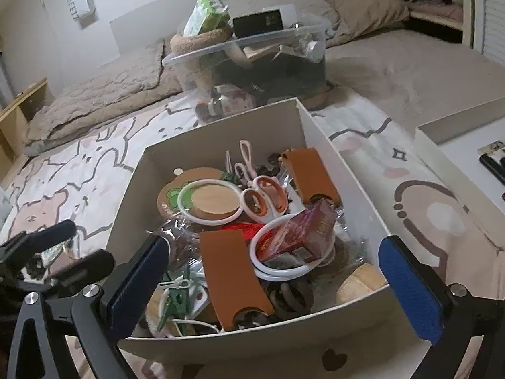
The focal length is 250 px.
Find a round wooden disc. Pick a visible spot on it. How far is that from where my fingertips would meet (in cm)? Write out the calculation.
Where the fingertips would meet: at (277, 234), depth ≈ 12.9 cm
Round wooden disc: at (213, 202), depth ≈ 29.7 cm
Ahead = object depth − fingertip depth = 29.7 − 12.9 = 16.8 cm
Right of the fingertips ≈ -7.7 cm
Down from the fingertips ≈ 0.8 cm
Distance = √(ahead² + right² + down²) = √(16.8² + (-7.7)² + 0.8²) = 18.5 cm
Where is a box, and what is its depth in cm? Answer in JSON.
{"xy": [448, 144], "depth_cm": 36.2}
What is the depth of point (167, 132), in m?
0.64
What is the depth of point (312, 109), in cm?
56.5
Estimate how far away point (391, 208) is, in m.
0.30
